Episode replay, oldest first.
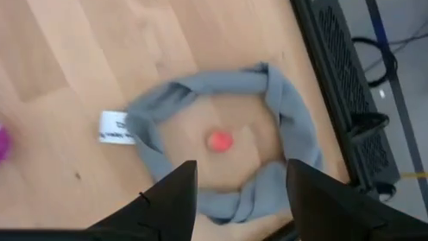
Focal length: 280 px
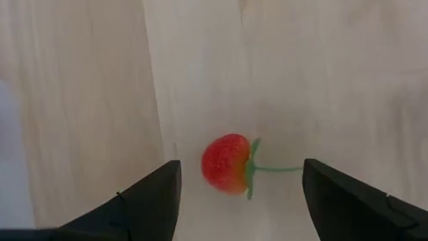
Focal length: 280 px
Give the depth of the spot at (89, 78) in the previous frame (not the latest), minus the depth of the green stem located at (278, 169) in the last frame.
0.171 metres
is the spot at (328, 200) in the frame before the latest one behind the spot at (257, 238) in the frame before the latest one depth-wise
Nope
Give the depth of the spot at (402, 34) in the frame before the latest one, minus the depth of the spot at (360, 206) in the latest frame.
1.569 metres
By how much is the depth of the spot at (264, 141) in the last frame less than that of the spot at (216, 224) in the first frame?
0.225 metres
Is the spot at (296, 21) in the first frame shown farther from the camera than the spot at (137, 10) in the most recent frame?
Yep
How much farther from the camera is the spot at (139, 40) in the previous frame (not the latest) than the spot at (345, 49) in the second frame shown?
0.189 metres
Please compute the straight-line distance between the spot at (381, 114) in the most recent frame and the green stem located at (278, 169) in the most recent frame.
About 0.056 metres
